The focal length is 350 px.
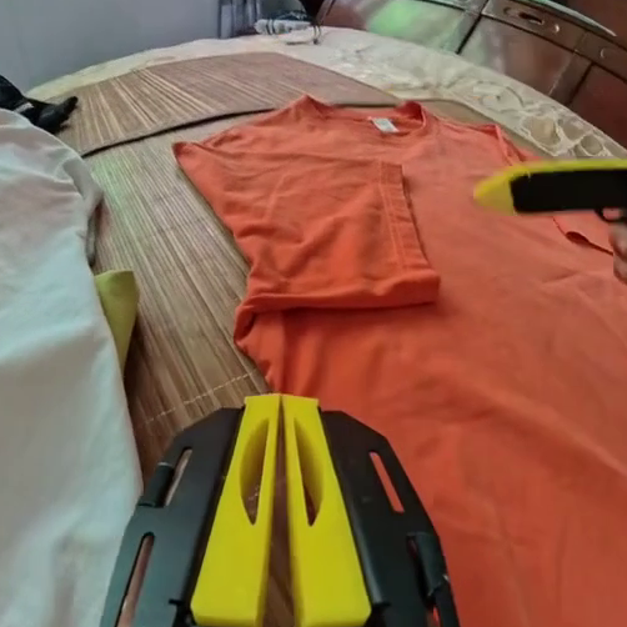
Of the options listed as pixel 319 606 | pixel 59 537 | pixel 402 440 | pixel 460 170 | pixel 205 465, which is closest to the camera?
pixel 319 606

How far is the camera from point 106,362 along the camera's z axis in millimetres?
165

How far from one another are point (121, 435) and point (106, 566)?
0.063 meters

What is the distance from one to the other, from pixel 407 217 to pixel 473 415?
0.694 feet

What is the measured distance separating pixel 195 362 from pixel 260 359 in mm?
43

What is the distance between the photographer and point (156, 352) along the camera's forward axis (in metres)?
0.222

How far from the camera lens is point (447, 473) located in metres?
0.180

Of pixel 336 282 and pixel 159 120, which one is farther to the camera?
pixel 159 120

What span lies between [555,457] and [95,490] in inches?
10.77

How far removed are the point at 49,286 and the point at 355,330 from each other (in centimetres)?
20.8

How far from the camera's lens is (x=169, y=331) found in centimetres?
23.5

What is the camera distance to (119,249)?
0.292m

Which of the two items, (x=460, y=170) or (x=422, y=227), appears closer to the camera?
(x=422, y=227)

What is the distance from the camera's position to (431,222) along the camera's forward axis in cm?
35.3

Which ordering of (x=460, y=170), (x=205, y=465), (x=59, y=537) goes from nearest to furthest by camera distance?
(x=205, y=465)
(x=59, y=537)
(x=460, y=170)

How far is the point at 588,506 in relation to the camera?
0.169 m

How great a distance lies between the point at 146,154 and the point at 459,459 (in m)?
0.483

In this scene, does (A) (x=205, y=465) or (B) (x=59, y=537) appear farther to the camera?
(B) (x=59, y=537)

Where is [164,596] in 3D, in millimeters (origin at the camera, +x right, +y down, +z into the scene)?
(-28, 52, 47)

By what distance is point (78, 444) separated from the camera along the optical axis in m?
0.135

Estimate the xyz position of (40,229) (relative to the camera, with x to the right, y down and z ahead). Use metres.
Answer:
(-0.217, -0.083, 0.236)

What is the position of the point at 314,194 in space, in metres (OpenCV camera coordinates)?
(0.002, -0.122, 0.359)

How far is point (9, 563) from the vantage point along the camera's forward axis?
0.293 ft
